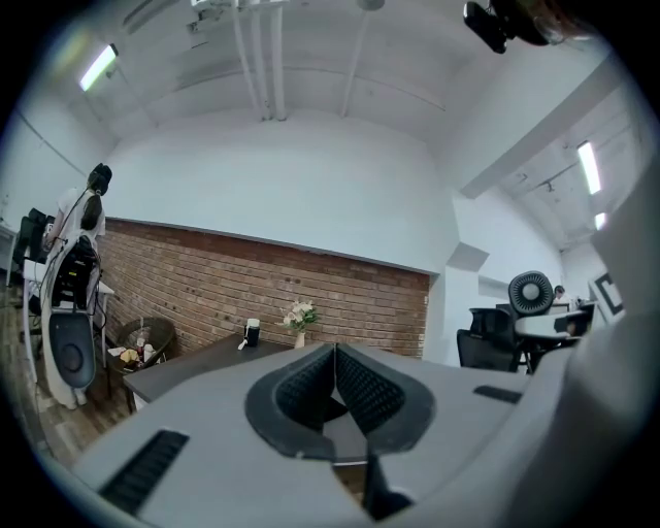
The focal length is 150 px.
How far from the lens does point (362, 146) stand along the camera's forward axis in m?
1.29

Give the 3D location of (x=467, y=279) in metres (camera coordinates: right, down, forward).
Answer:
(1.115, 0.129, 1.031)

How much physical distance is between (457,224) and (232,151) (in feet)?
6.66

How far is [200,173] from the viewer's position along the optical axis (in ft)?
3.41

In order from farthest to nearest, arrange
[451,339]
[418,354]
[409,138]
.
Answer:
[409,138], [418,354], [451,339]

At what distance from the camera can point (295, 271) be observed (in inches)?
43.29

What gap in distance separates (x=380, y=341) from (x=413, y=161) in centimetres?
174.7

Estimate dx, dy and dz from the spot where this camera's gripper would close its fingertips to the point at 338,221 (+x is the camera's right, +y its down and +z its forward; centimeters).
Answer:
(4.3, -35.9, 96.2)

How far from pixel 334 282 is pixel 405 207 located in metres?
0.84

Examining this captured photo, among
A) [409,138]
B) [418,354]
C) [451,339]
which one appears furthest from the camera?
[409,138]

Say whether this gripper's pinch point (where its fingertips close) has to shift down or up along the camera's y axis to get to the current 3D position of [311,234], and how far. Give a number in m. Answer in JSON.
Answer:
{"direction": "up", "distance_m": 0.254}

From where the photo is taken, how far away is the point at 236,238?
109.7cm

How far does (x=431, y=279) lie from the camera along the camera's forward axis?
3.856 ft

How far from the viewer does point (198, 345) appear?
34.43 inches

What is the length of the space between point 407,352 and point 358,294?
622 mm

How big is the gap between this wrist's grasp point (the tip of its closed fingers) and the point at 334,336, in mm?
1023

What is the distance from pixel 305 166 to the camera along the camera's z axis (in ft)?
3.78

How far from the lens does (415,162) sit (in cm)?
133.7

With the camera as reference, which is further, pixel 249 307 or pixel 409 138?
pixel 409 138

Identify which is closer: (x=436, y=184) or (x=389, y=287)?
(x=389, y=287)

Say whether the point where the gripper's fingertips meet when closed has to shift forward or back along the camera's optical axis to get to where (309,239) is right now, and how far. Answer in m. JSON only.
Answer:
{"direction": "forward", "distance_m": 0.910}

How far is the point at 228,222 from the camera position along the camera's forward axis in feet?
3.21

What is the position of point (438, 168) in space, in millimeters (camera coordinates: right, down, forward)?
(1146, -1026, 1311)

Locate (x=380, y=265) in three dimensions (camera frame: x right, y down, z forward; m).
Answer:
(0.380, 0.010, 1.186)

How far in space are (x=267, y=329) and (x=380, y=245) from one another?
3.221 ft

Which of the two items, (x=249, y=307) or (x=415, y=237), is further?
(x=415, y=237)

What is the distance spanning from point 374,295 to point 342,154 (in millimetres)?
1257
